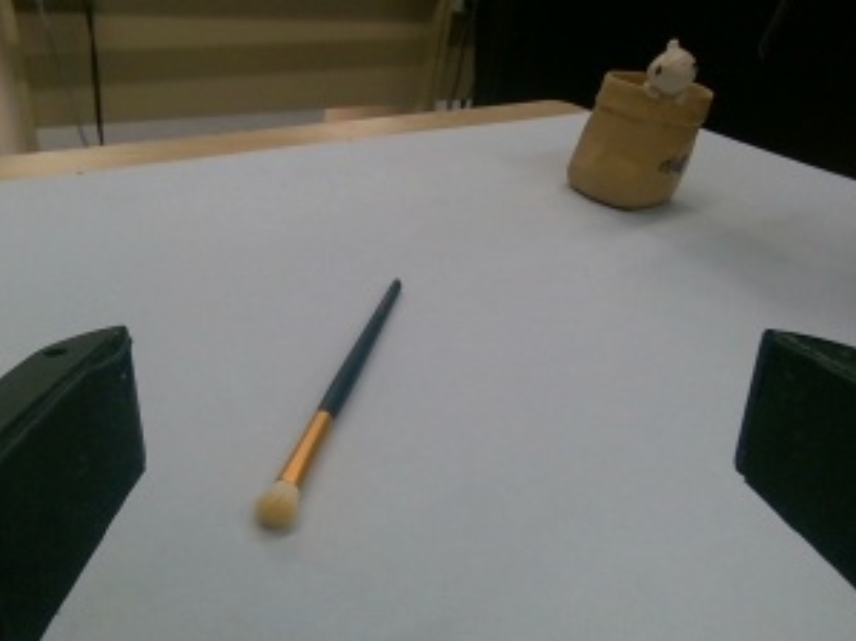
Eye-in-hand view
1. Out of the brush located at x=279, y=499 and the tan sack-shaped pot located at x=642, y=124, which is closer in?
the brush
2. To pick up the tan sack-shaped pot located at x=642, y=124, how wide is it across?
7.1 centimetres
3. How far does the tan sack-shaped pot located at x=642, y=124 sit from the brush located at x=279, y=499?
35.2 centimetres
